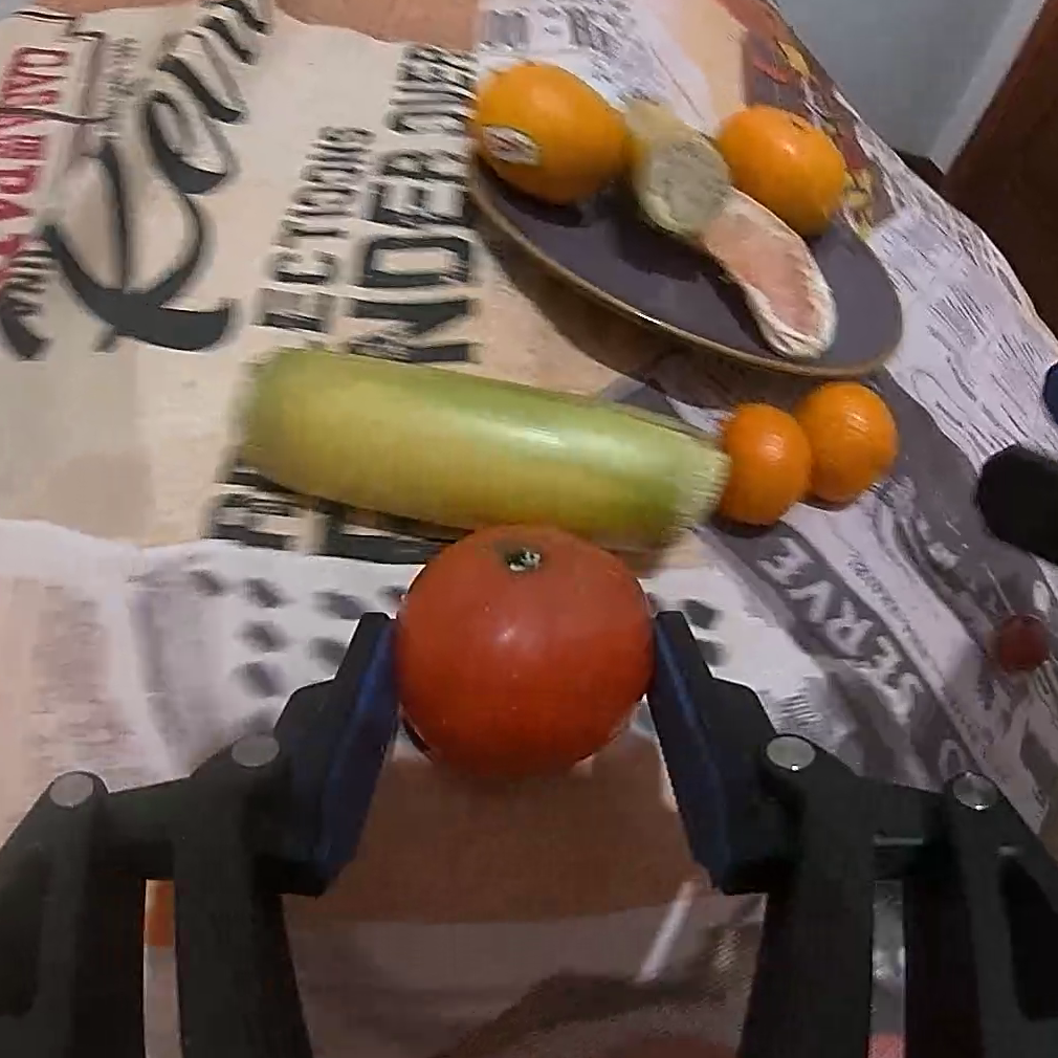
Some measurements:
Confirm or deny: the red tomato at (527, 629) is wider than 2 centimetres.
yes
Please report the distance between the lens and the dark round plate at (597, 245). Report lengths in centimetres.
23.8 centimetres
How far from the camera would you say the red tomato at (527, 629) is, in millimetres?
101 millimetres
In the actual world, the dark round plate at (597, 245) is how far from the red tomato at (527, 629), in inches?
7.0 inches
